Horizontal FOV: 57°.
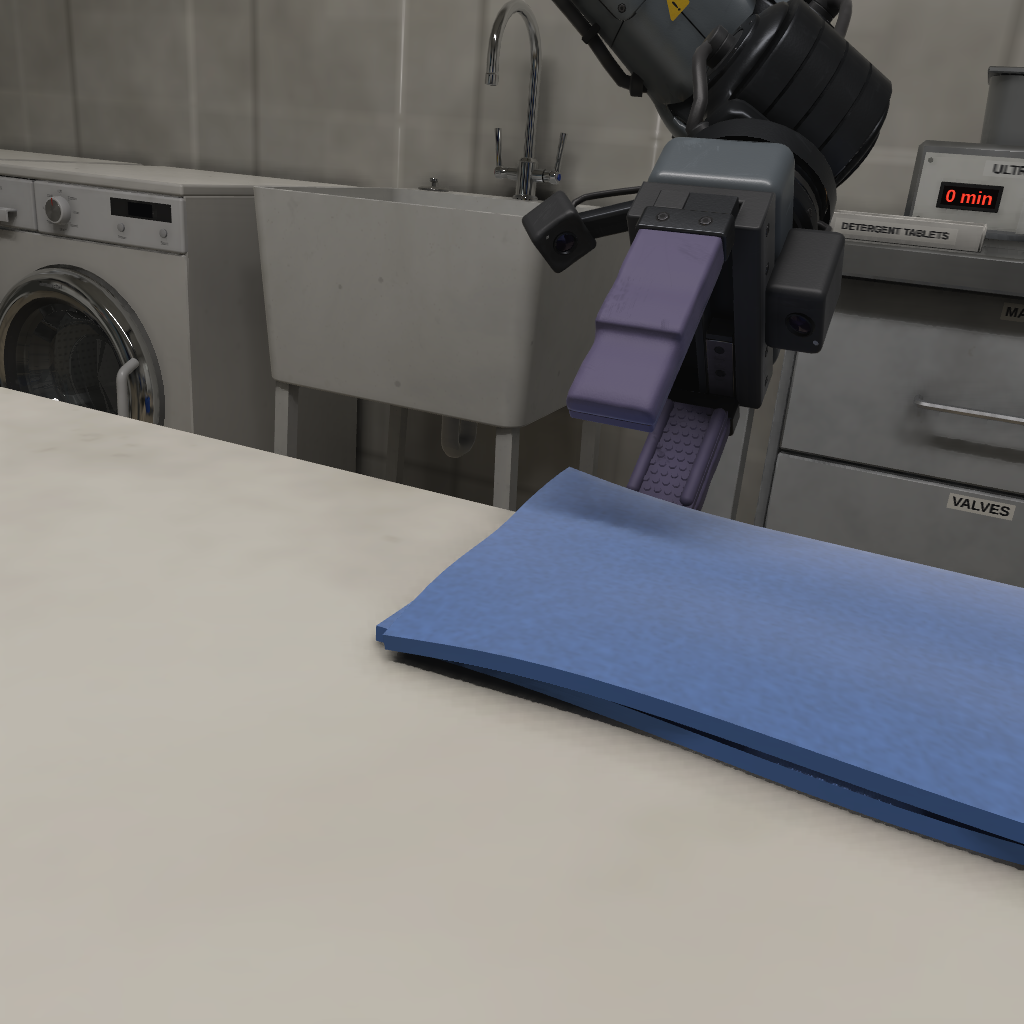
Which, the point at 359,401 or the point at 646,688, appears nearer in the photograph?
the point at 646,688

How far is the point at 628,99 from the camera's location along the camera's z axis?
188.7cm

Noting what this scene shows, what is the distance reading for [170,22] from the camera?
7.546 feet

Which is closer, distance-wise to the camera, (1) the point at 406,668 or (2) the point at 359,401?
(1) the point at 406,668

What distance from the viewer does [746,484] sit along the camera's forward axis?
200.9cm

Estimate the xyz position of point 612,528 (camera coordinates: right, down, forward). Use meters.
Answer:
(0.033, 0.005, 0.307)

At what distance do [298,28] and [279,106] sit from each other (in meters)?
0.176

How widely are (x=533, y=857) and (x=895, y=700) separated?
9.8 centimetres

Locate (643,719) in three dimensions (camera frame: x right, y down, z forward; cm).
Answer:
(3.0, 4.8, 21.8)

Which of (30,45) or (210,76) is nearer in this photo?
(210,76)

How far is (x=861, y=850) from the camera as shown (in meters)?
0.186

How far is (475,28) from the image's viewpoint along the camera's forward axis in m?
1.979

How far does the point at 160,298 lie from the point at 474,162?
2.427ft

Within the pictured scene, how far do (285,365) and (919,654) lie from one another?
5.218ft

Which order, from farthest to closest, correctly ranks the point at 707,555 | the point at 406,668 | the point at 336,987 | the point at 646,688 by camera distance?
1. the point at 707,555
2. the point at 406,668
3. the point at 646,688
4. the point at 336,987

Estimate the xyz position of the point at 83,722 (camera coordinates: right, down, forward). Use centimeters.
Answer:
(-9.3, 4.6, 20.6)

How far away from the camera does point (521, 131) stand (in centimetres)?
200.0

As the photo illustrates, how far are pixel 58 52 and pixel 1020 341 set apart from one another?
8.080ft

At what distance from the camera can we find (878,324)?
1.179m

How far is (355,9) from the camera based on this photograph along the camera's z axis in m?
2.083

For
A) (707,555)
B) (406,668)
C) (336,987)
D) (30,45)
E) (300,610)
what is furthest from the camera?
(30,45)

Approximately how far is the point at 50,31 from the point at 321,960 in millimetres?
2918

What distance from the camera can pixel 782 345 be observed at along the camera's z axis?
0.365 m
